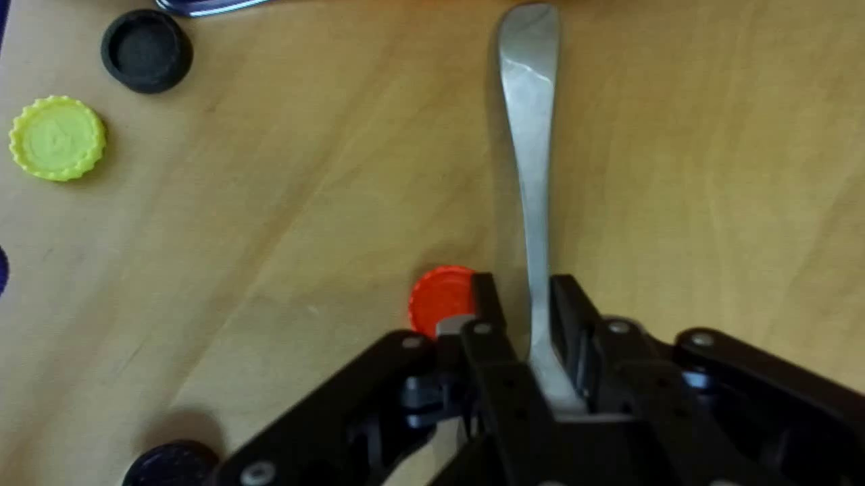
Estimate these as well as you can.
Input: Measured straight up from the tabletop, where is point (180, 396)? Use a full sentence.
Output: Point (180, 396) is 0.0 centimetres above the tabletop.
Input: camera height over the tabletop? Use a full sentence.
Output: The camera is 18.1 centimetres above the tabletop.
